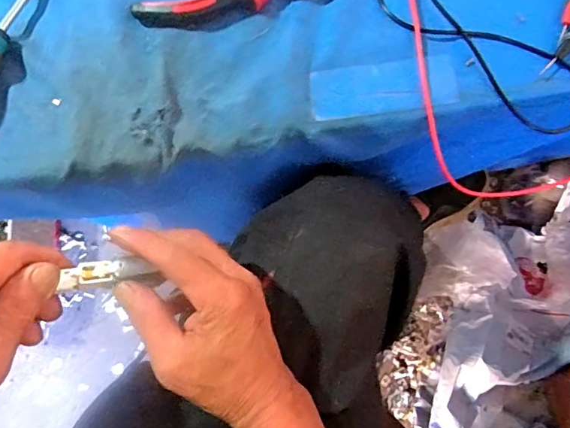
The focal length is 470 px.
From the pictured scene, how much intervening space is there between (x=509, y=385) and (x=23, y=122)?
852 mm

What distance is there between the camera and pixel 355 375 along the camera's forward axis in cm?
36.7

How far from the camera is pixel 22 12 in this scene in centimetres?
37.3

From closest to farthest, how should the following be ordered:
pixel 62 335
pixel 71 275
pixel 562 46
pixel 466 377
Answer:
pixel 71 275 → pixel 562 46 → pixel 466 377 → pixel 62 335

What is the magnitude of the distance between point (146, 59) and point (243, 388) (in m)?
0.251

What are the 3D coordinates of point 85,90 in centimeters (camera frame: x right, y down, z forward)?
(-15.1, -9.4, 36.5)

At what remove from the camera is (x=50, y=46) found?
1.221ft

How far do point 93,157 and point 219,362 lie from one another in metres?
0.177

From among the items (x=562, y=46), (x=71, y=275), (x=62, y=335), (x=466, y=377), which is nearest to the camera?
(x=71, y=275)

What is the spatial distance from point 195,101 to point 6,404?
87.0cm

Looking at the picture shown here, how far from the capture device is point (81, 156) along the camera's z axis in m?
0.351

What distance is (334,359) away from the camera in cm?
35.8

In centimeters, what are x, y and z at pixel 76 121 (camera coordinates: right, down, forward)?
(-15.6, -6.9, 36.0)

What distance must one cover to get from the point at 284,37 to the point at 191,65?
0.246ft

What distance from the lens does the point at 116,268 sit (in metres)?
0.314

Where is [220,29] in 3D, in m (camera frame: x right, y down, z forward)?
(-0.051, -0.146, 0.374)

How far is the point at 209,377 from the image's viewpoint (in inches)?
11.61

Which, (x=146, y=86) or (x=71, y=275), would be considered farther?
(x=146, y=86)

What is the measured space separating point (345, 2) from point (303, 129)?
11.3cm

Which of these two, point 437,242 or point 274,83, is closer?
point 274,83

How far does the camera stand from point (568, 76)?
0.358m

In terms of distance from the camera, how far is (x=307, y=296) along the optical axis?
360 millimetres

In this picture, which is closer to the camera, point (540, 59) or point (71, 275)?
point (71, 275)
